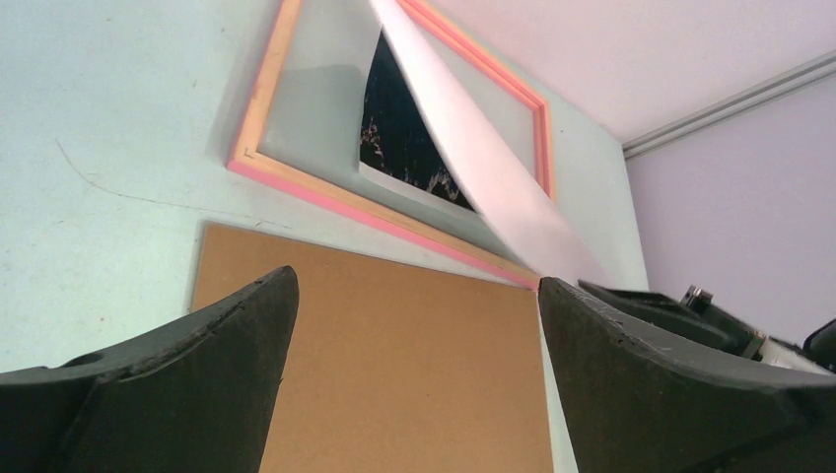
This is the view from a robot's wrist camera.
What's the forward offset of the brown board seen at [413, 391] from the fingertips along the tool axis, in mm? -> 60
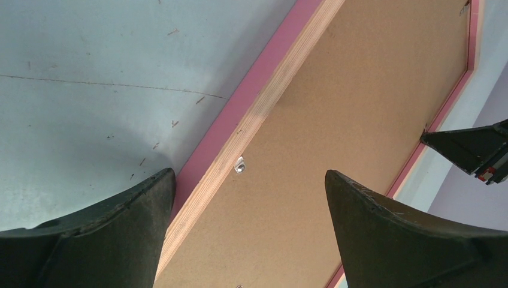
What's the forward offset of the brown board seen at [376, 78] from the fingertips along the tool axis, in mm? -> 124
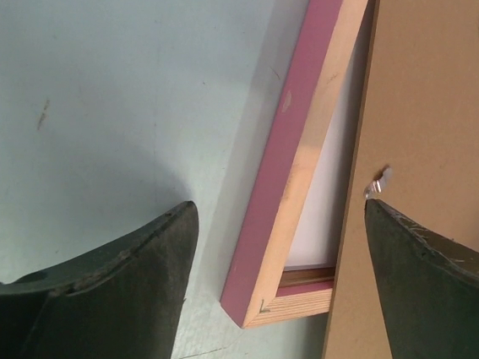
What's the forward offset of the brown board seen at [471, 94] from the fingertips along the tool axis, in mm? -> 127
